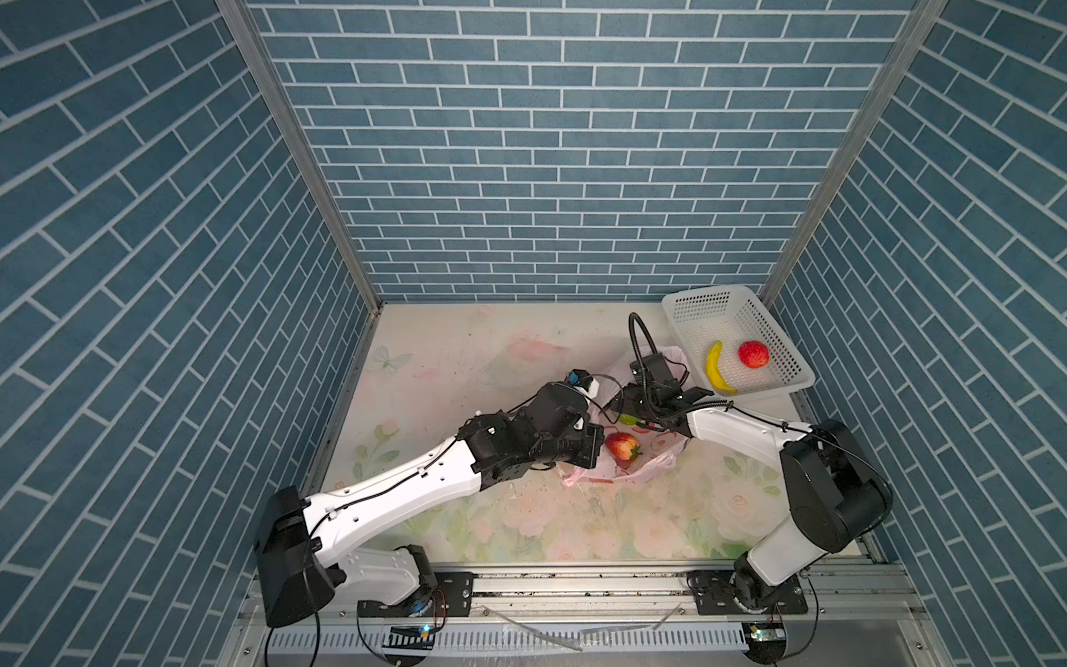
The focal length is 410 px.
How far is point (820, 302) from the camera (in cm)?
102.7
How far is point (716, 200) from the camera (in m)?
1.02
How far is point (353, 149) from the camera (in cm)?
91.6
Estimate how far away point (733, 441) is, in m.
0.59
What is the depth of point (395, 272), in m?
1.19
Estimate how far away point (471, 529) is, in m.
0.83
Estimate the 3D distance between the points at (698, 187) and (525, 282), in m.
0.53
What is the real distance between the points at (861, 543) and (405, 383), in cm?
108.7
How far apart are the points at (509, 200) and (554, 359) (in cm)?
42.3
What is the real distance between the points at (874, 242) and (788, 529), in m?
0.65
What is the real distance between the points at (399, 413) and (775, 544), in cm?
81.8
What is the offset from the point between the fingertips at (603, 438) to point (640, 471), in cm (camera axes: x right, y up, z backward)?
6.7, -6.1, -0.8
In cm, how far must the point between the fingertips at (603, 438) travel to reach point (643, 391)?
11.0
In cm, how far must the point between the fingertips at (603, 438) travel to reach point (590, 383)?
11.9
